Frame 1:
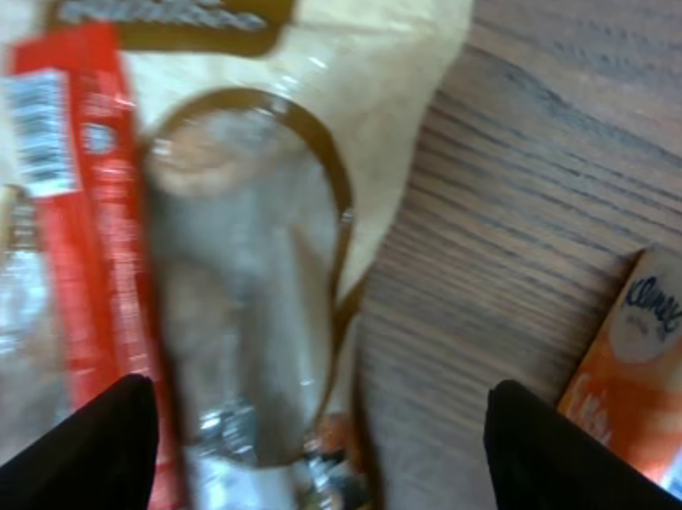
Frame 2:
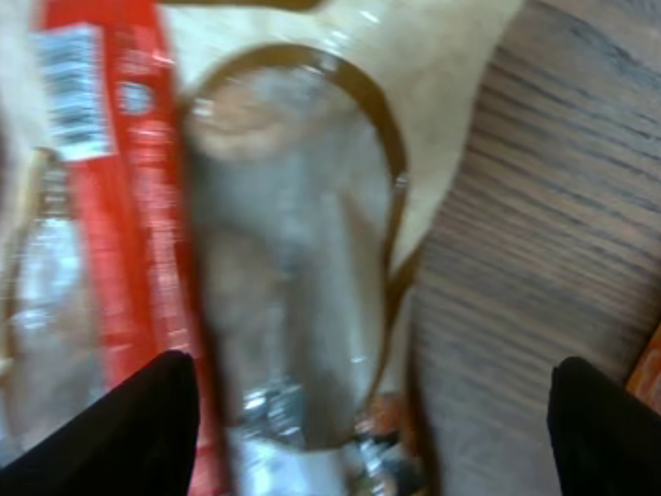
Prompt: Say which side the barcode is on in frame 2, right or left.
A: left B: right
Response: A: left

